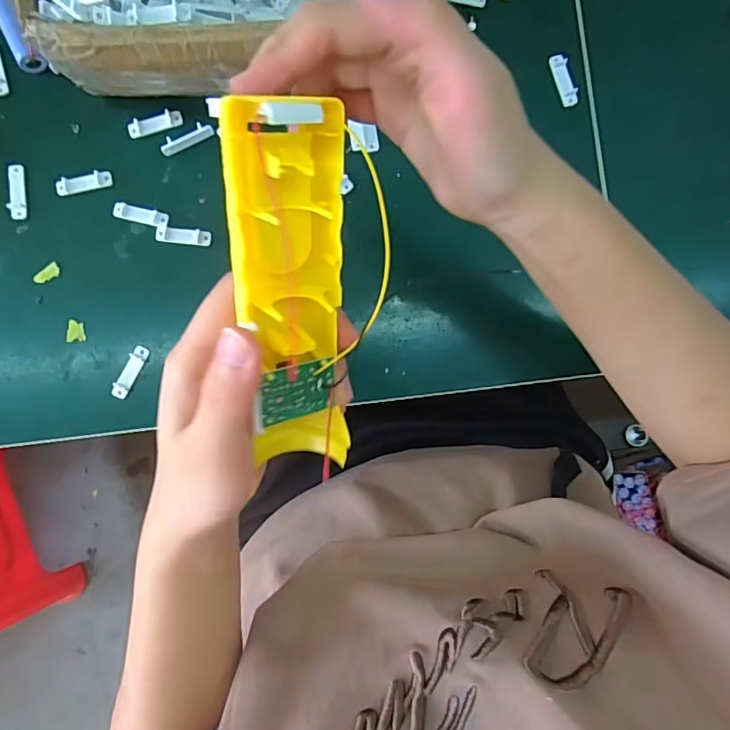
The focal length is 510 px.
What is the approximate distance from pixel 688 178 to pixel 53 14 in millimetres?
412

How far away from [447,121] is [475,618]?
0.735 feet

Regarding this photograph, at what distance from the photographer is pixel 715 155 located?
1.149ft

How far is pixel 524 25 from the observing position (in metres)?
0.359

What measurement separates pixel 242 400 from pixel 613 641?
0.195m

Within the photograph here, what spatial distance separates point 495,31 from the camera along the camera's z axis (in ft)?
1.180

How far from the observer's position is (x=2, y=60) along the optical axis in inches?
14.05

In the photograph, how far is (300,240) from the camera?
0.199 metres

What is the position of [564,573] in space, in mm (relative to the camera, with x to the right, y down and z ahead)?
(112, 117, 287)

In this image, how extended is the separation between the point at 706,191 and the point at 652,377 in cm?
17.7

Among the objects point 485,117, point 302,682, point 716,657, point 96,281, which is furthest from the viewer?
point 96,281

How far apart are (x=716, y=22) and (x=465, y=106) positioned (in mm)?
328

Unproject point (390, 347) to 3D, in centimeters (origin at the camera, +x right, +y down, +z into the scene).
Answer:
(1.8, -1.2, 35.0)

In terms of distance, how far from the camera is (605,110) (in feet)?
1.161

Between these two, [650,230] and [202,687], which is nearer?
[202,687]

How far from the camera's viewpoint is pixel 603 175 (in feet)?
1.163

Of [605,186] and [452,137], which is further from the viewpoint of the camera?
[605,186]

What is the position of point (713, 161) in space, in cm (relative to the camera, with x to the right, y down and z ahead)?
(24.3, -14.2, 35.0)

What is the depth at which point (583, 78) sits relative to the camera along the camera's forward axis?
1.164ft

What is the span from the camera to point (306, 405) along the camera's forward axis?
0.732ft

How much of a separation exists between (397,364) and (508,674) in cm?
19.1

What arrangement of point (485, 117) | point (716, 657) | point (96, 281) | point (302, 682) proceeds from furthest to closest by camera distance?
point (96, 281), point (302, 682), point (716, 657), point (485, 117)

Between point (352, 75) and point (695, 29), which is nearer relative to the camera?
point (352, 75)
